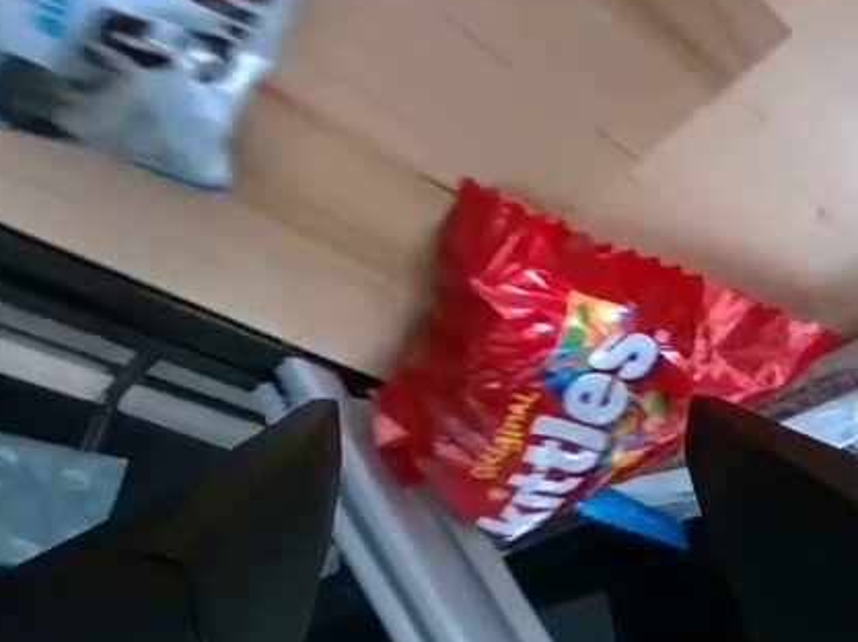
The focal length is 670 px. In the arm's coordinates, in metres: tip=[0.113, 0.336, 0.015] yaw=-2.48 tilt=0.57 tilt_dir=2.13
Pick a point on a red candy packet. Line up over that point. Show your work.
Red candy packet: at (573, 344)
Where the gripper would land: (524, 396)
Offset right in the image: about 0.007 m
Offset up in the image: about 0.009 m
Image right, in the arm's axes = (cos(yaw), sin(yaw)) = (cos(-2.48), sin(-2.48)) = (-0.789, -0.614)
Image up, in the arm's axes = (-sin(yaw), cos(yaw)) = (0.614, -0.789)
Move = offset right * image right + offset up * image up = 0.007 * (-0.789, -0.614) + 0.009 * (0.614, -0.789) = (0.000, -0.011) m
Goal = tip + move = (0.113, 0.336) + (0.000, -0.011) = (0.113, 0.325) m
Length of the move = sqrt(0.000^2 + (-0.011)^2) = 0.011 m
Lined up before moving (within 0.02 m)? 0.011 < 0.02, so yes
